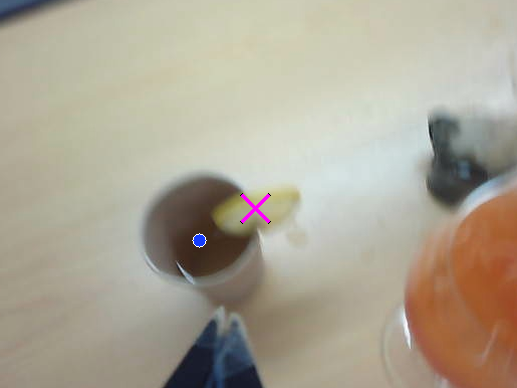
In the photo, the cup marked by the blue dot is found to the left of the gripper.
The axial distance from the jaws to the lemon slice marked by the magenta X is 15.0 centimetres.
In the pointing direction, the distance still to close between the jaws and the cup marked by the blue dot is 20.8 centimetres.
